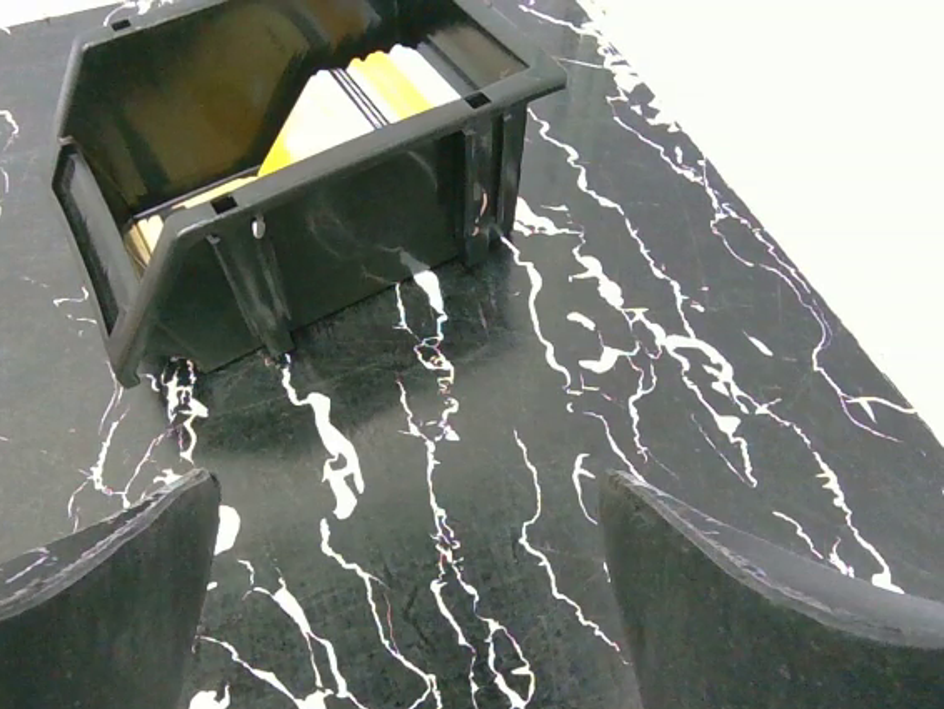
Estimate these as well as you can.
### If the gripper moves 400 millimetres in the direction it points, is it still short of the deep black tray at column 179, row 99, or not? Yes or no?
No

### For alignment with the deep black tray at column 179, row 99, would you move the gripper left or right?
Left

